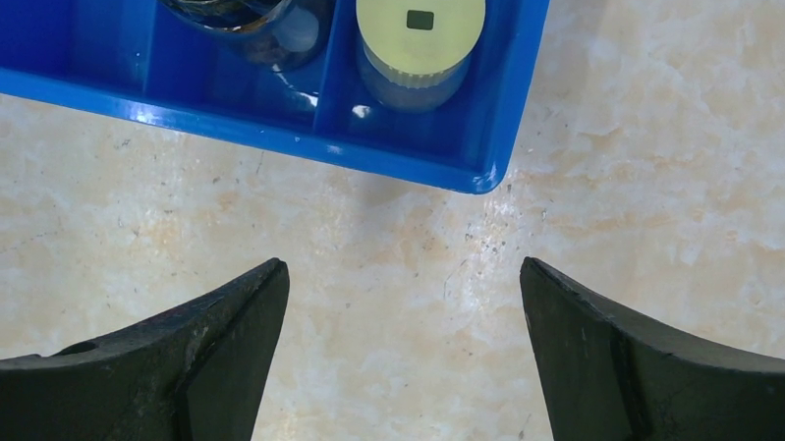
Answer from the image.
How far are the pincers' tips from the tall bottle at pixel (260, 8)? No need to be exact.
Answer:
Around 11 centimeters.
